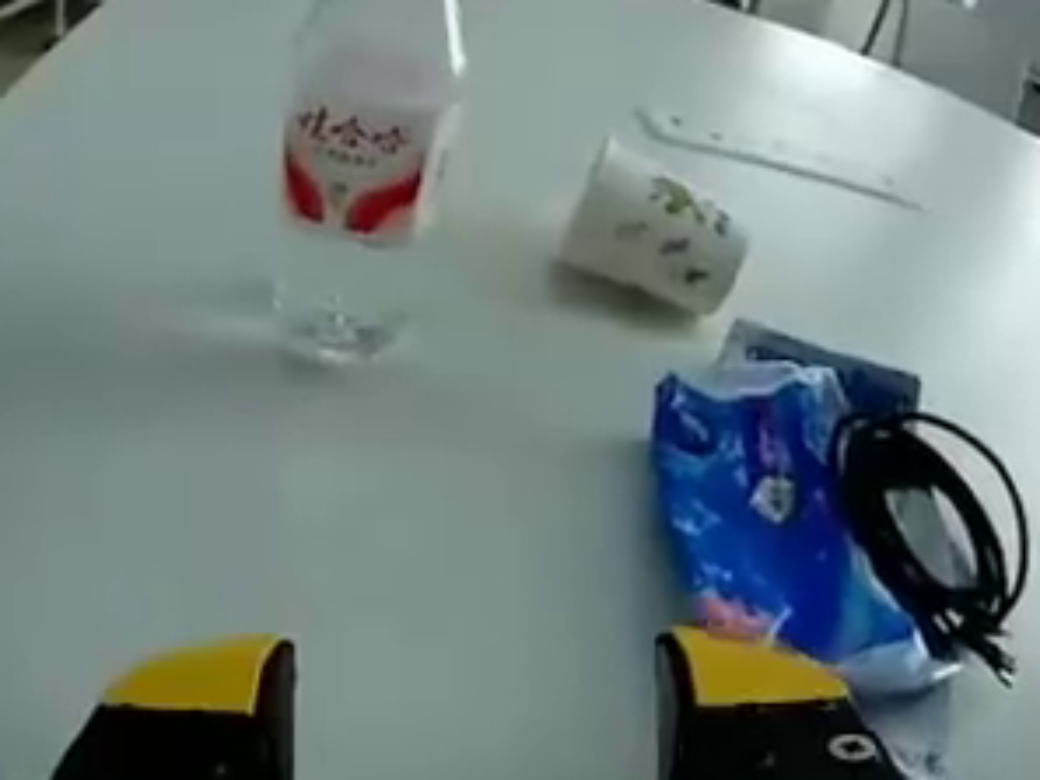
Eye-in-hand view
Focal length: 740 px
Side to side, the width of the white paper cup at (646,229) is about five centimetres.
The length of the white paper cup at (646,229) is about eight centimetres.
